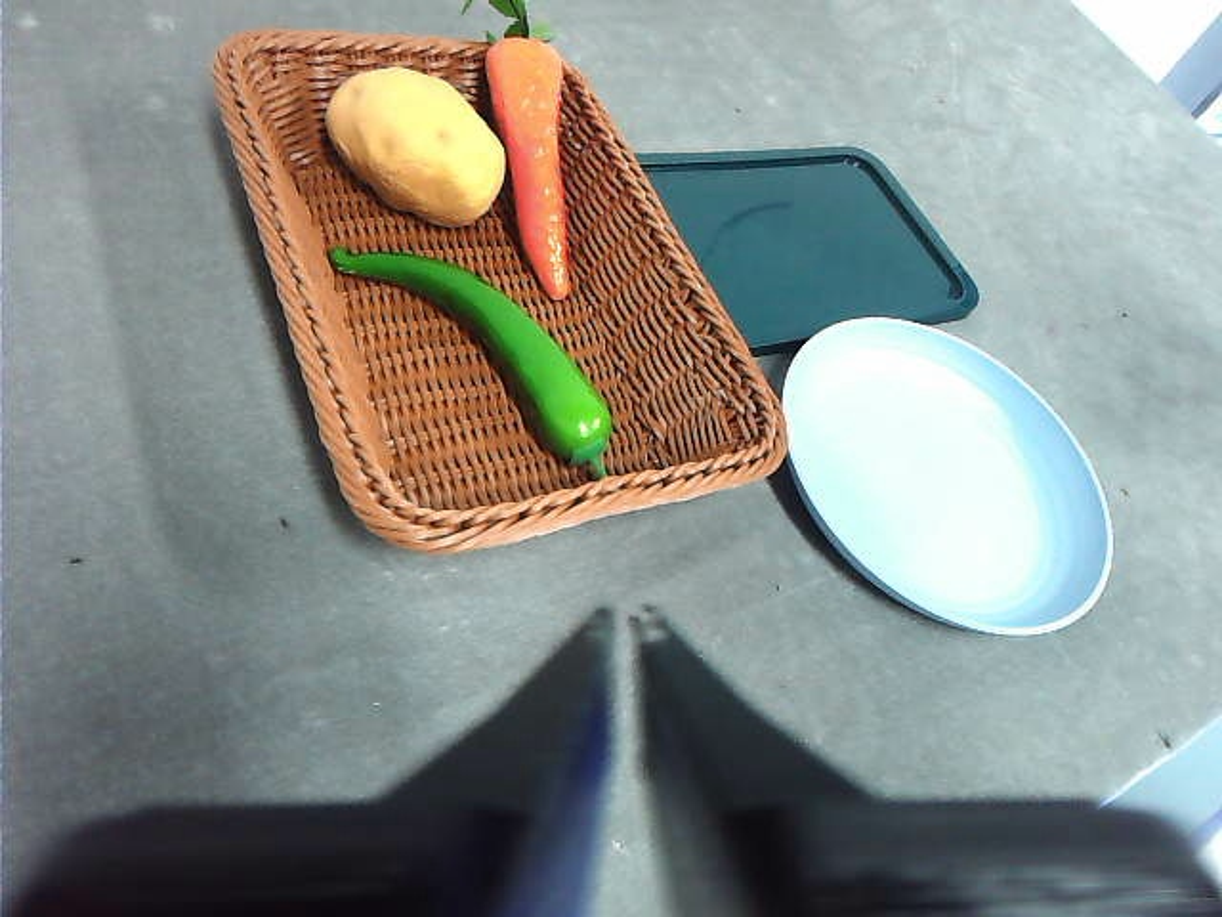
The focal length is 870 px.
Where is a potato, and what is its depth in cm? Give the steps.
Pixel: (415, 144)
Opposite edges: (351, 77), (486, 212)
Size in pixels = sqrt((486 - 351)**2 + (212 - 77)**2) = 191 px
Real size ~ 8.9 cm
Distance from the camera = focal length * real size / size in pixels = 870 * 8.9 / 191 = 40.5 cm
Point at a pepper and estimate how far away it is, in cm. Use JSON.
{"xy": [493, 342], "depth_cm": 40.0}
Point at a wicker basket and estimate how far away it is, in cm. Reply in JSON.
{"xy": [365, 461], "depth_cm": 31.1}
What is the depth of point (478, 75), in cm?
47.1
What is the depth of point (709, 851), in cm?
7.6
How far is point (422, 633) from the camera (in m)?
0.351
